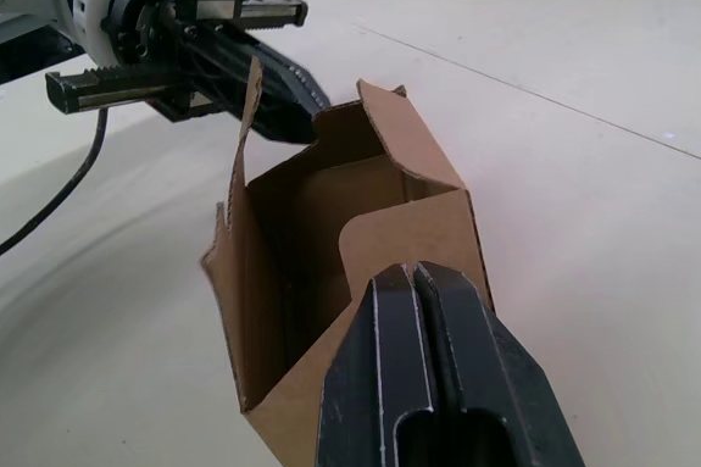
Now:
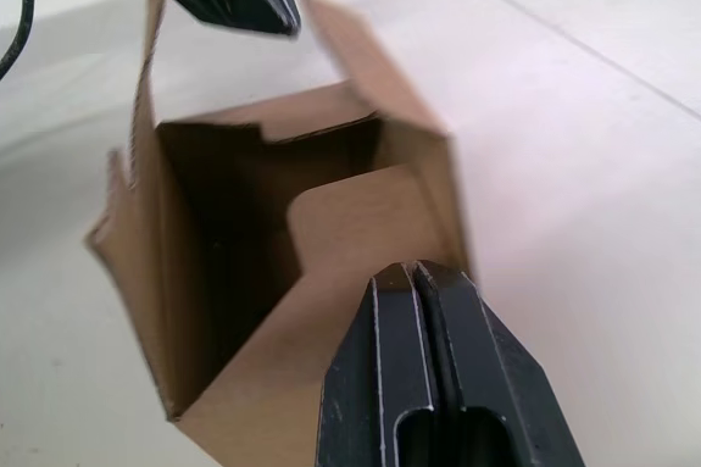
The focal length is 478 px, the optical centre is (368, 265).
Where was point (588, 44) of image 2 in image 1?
[551, 97]
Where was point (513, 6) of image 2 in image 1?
[480, 76]
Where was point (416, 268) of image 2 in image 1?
on the gripper
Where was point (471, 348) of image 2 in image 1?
on the gripper
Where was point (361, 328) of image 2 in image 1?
on the gripper
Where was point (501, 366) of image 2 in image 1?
on the gripper
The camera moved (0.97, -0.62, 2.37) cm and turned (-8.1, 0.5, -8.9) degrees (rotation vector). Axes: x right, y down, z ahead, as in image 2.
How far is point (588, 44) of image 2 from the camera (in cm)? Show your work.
Same point in image 1: (551, 97)
Lens distortion: small
With the camera's turn undone = (551, 97) rotated by (8.1, -0.5, 8.9) degrees = (587, 50)
Shift in y = 50 - 44 = 6 px, too small to triangulate
Depth by eye ≈ 27.1 cm
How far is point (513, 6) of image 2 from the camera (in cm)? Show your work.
Same point in image 1: (480, 76)
Lens distortion: small
With the camera's turn undone = (480, 76) rotated by (8.1, -0.5, 8.9) degrees = (518, 15)
Shift in y = 15 - 6 = 9 px, too small to triangulate
Depth by eye ≈ 30.2 cm
